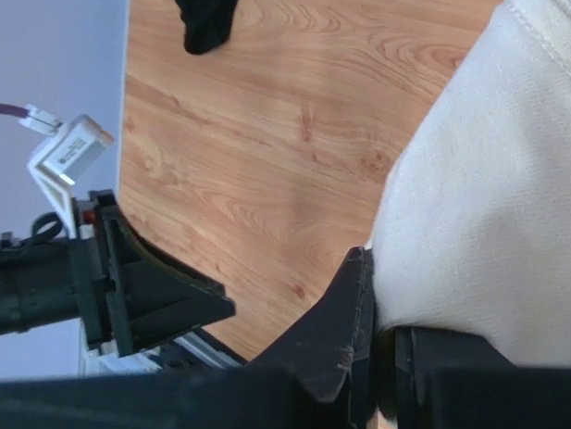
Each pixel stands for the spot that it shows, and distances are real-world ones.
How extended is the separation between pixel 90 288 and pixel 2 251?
0.059 m

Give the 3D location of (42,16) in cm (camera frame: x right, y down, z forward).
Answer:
(-29.6, -24.7, 79.0)

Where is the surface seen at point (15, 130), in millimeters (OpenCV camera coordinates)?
(-336, -109, 823)

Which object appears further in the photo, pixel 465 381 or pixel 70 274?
pixel 70 274

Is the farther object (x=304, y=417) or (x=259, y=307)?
(x=259, y=307)

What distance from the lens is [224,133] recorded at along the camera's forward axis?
0.675m

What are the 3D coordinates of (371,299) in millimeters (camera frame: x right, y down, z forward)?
(16, 15, 106)

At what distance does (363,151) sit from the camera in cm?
53.7

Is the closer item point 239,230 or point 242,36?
point 242,36

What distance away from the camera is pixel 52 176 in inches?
16.03

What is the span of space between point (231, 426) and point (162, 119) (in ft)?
2.449

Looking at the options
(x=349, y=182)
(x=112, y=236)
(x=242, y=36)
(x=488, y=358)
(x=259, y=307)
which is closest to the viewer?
(x=488, y=358)

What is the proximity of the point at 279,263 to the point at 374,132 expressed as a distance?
0.189 meters

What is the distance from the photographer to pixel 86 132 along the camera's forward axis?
1.334 feet

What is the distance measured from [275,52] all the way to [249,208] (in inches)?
6.69

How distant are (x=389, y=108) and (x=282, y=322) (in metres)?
0.268

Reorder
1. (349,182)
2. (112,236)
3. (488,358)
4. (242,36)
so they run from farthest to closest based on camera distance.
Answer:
1. (242,36)
2. (349,182)
3. (112,236)
4. (488,358)

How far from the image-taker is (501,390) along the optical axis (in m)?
0.033

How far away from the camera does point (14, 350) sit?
93.5 cm

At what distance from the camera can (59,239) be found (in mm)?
439

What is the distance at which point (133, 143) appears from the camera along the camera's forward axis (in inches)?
31.84

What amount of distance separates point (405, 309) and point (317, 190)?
48.9 centimetres

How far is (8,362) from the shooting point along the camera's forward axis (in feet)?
3.066
